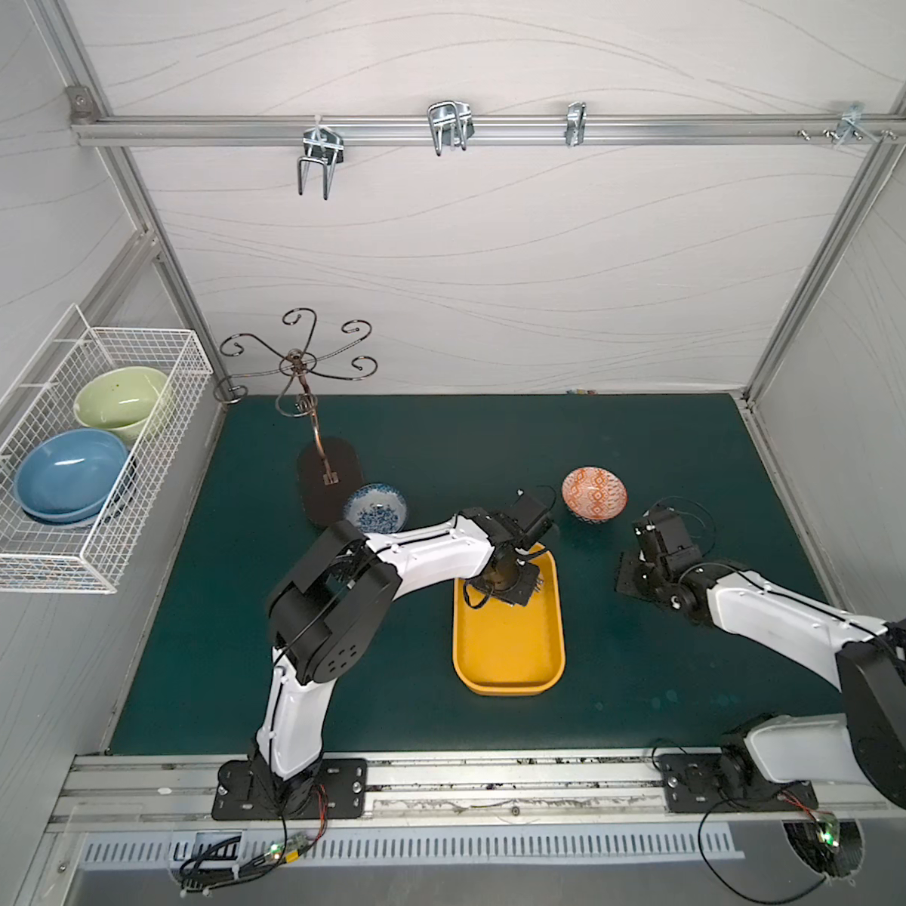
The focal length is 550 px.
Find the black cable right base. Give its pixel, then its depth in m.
(710, 801), 0.740 m
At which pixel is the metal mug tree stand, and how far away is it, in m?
(300, 365), 0.839 m
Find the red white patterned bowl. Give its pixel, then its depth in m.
(594, 493), 1.058 m
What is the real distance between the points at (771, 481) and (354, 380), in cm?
85.0
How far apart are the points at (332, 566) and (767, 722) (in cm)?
55.1
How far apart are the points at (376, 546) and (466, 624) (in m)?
0.42
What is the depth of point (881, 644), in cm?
48.1
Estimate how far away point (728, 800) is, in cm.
73.3
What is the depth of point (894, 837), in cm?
72.7
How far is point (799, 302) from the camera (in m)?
1.07
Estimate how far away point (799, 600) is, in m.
0.56
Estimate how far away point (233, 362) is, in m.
1.18
